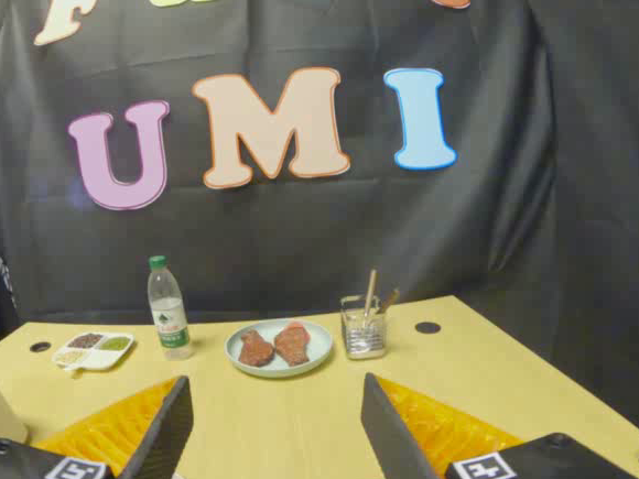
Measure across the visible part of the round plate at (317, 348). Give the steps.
Real size: about 21.2 cm
Opposite edges: (225, 347), (332, 347)
Apparent size = 332 - 225 = 107 px
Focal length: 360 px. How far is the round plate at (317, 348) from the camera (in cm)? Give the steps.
Depth = focal length * real size / apparent size = 360 * 21.2 / 107 = 71.3 cm
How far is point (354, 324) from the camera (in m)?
0.658
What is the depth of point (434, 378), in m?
0.546
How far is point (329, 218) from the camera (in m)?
0.923
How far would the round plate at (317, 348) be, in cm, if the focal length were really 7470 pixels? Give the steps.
Depth = focal length * real size / apparent size = 7470 * 21.2 / 107 = 1480.0 cm
